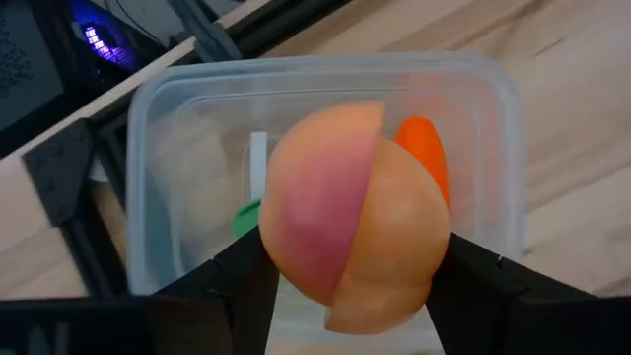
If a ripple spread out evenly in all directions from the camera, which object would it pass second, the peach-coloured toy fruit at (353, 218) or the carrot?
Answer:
the carrot
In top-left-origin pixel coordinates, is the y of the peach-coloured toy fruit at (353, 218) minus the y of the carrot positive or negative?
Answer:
positive
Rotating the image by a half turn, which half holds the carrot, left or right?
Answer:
left
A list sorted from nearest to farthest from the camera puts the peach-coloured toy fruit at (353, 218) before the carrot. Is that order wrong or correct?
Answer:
correct
